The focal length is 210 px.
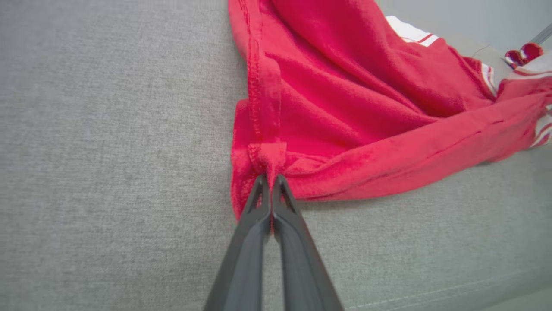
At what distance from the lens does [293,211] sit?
0.266 feet

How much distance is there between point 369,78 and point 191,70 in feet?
0.474

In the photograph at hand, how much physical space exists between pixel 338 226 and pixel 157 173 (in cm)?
11.8

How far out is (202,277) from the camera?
116 mm

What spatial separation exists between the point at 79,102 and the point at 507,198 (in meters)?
0.354

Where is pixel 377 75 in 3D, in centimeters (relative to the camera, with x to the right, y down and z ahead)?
(8.9, -6.6, 18.4)

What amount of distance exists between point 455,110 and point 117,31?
0.933 ft

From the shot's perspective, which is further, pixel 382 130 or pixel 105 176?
pixel 382 130

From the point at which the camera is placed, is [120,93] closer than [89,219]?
No

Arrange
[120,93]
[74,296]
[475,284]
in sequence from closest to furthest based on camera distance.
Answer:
[74,296] < [120,93] < [475,284]

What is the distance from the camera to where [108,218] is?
111 millimetres

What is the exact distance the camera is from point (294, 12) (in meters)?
0.183

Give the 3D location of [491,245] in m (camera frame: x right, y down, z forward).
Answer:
(0.186, 0.081, 0.173)

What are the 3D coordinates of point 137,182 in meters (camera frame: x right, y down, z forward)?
(-0.078, 0.018, 0.120)

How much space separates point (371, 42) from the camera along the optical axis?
17.3 centimetres

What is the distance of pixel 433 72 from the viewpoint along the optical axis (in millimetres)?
180

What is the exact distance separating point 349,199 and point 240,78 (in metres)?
0.120

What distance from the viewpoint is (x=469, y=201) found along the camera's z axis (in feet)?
0.581

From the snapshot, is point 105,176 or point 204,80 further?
point 204,80

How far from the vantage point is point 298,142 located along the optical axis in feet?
0.494

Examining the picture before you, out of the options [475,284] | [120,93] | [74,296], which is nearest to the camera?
[74,296]

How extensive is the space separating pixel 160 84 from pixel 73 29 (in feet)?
0.289

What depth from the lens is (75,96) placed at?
0.420 feet
